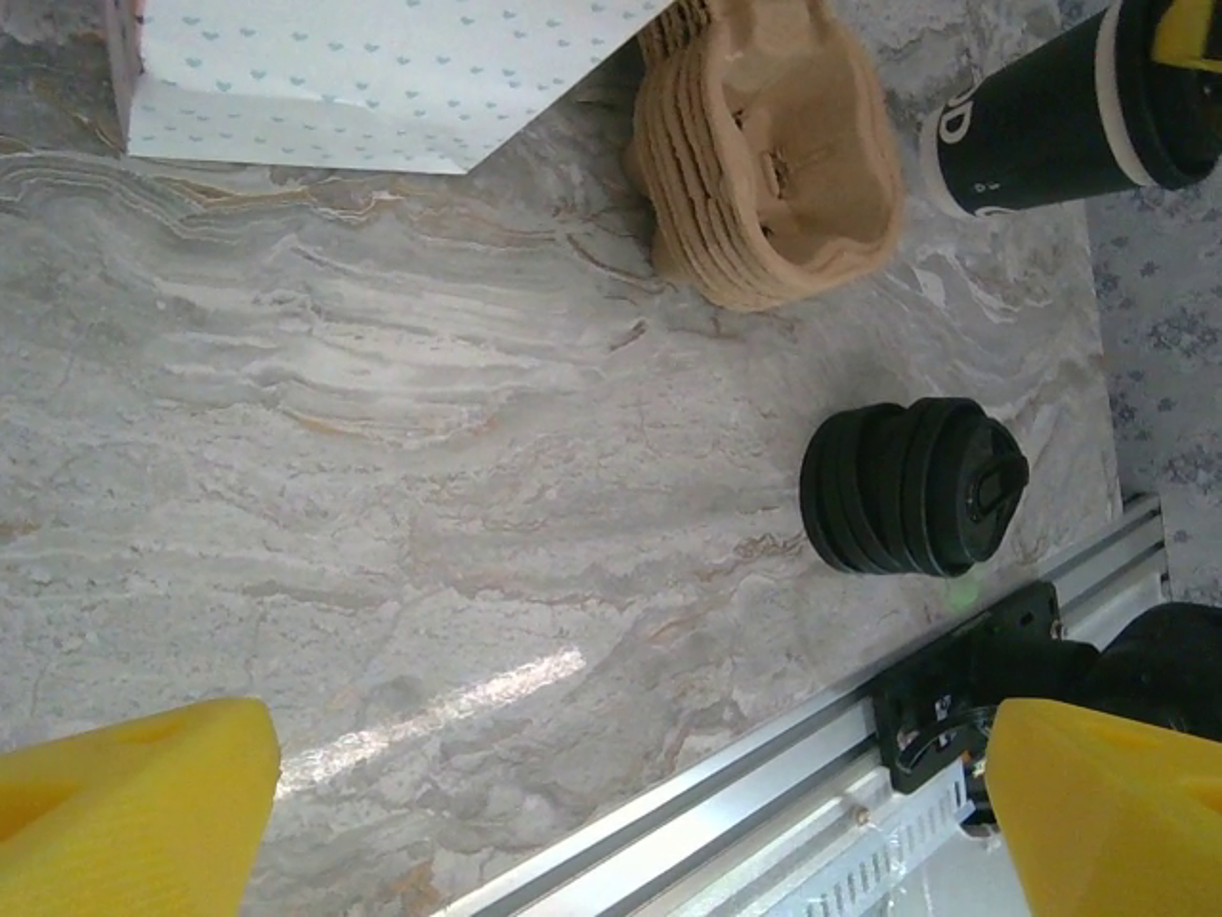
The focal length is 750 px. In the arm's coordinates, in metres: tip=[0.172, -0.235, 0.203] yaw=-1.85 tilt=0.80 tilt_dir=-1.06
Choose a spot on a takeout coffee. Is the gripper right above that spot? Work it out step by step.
Takeout coffee: pixel (1022, 134)
Spot straight below the gripper: (293, 607)
Offset right in the picture ≈ 0.285 m
Offset up in the picture ≈ 0.208 m
Picture right, in the arm's axes = (cos(yaw), sin(yaw)) = (cos(-1.85), sin(-1.85)) = (-0.276, -0.961)
Picture up, in the arm's axes = (-sin(yaw), cos(yaw)) = (0.961, -0.276)
Move = offset right * picture right + offset up * picture up = 0.285 * (-0.276, -0.961) + 0.208 * (0.961, -0.276) = (0.121, -0.331) m
Goal = tip + move = (0.172, -0.235) + (0.121, -0.331) = (0.293, -0.566) m
Length of the move = sqrt(0.121^2 + (-0.331)^2) = 0.352 m
Lined up (within 0.02 m)? 0.352 >= 0.02, so no
